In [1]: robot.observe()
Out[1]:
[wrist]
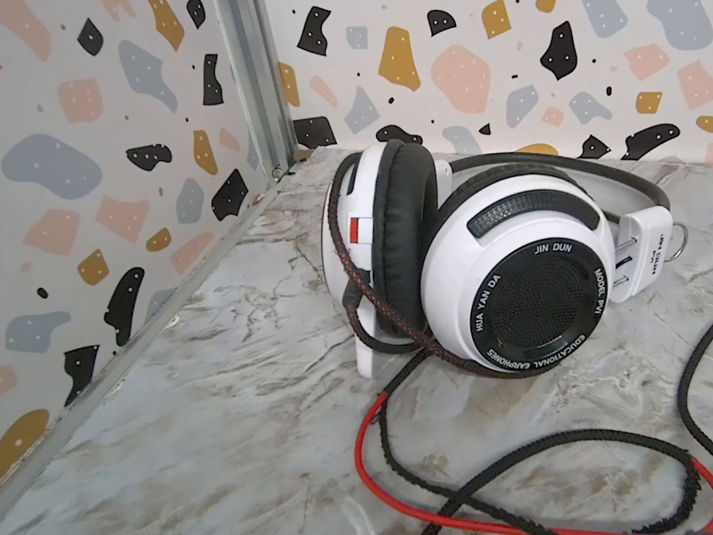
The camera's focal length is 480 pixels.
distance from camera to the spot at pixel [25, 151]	0.334 m
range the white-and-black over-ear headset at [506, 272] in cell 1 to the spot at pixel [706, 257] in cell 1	0.195 m
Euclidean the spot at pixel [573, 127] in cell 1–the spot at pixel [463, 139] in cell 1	0.110 m
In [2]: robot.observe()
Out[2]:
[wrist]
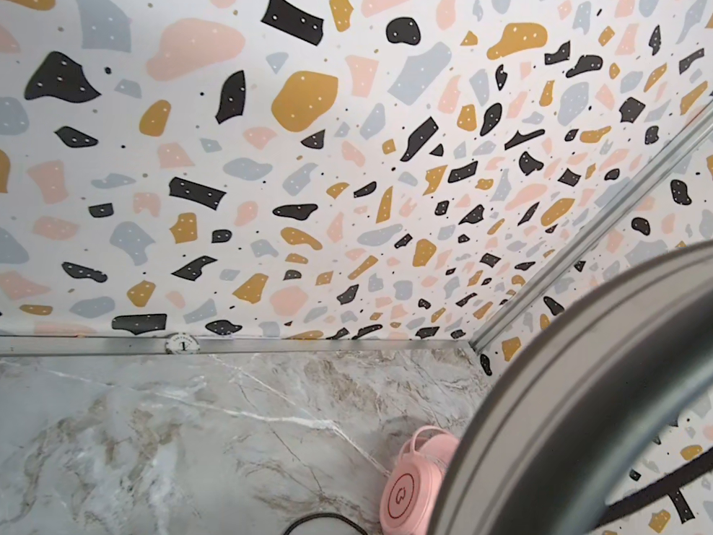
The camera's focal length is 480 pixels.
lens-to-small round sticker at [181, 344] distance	0.648 m
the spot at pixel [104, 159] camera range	0.456 m
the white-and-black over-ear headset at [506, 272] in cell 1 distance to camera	0.199 m
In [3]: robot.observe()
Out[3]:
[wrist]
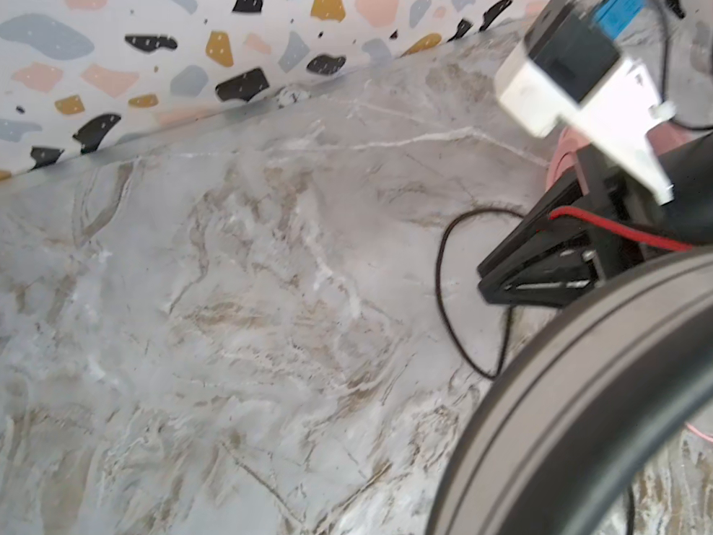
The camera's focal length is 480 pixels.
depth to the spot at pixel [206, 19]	0.505 m
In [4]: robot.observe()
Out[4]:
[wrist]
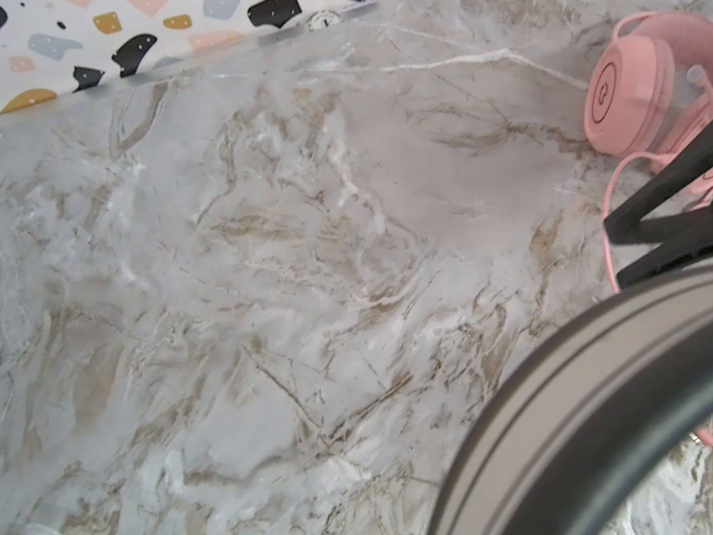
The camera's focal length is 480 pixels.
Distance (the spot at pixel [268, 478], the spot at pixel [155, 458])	0.085 m
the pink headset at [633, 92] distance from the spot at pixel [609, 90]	0.032 m
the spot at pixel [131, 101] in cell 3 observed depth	0.538 m
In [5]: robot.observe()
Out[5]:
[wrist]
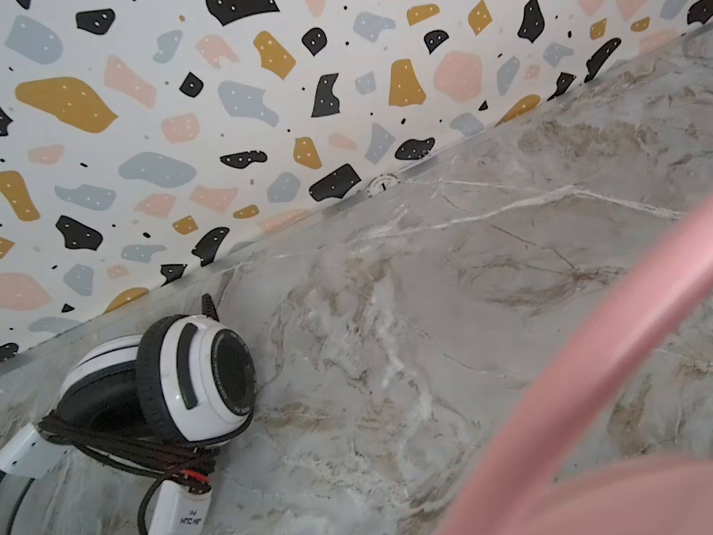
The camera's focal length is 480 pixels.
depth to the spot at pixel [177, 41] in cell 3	0.511 m
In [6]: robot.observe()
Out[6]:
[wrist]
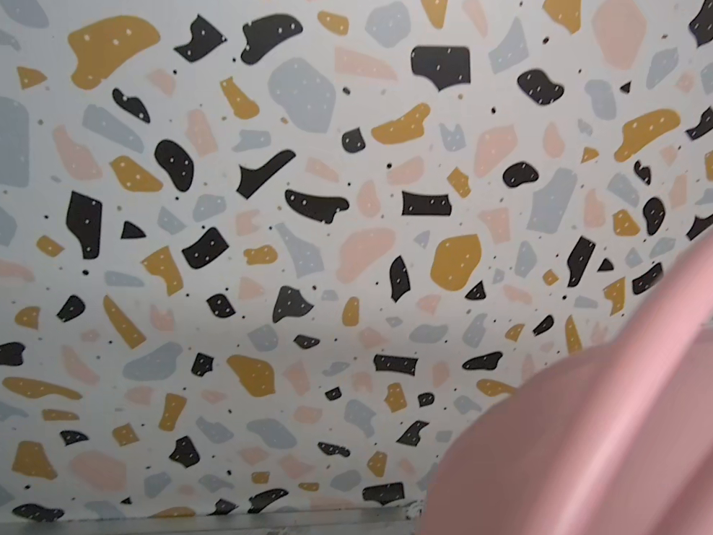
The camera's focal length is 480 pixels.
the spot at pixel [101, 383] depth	0.557 m
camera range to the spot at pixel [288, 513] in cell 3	0.391 m
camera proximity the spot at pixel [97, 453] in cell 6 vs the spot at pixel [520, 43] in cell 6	the spot at pixel [520, 43] in cell 6
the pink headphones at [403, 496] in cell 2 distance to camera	0.579 m
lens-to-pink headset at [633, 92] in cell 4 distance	0.394 m
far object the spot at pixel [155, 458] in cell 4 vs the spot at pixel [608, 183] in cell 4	the spot at pixel [608, 183] in cell 4
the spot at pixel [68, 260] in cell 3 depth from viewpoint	0.486 m
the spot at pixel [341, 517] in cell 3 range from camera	0.389 m
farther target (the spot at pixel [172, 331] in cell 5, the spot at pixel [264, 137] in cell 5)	the spot at pixel [264, 137] in cell 5
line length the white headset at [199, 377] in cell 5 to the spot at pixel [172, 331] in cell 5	0.041 m
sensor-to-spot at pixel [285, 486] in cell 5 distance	0.391 m
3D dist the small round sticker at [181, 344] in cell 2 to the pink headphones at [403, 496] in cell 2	0.326 m
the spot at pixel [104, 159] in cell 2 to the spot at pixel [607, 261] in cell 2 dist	0.788 m
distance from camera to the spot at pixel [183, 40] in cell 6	0.435 m
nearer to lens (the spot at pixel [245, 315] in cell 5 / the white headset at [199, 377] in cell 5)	the white headset at [199, 377] in cell 5
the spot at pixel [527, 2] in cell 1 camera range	0.410 m
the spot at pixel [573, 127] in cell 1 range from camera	0.450 m
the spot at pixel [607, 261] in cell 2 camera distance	0.848 m
